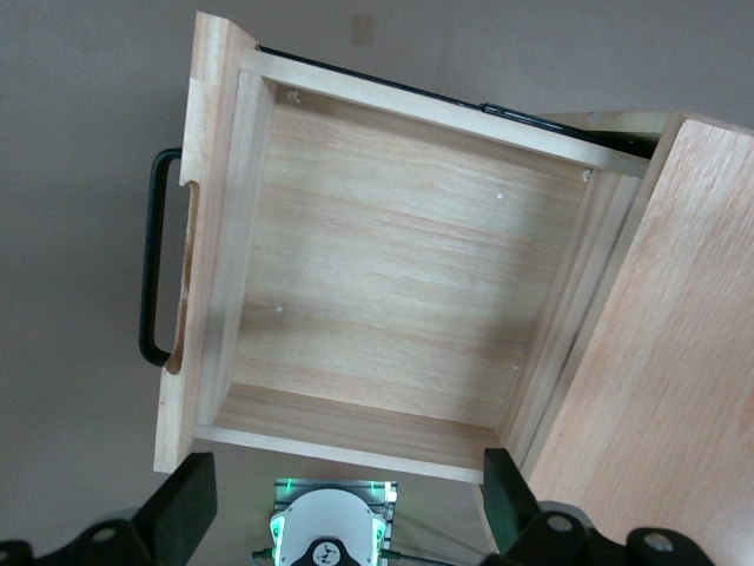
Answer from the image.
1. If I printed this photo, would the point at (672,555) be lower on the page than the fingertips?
yes
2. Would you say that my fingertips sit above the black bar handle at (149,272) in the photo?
no
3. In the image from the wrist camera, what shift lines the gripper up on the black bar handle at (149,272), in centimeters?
15.6cm left, then 3.6cm up
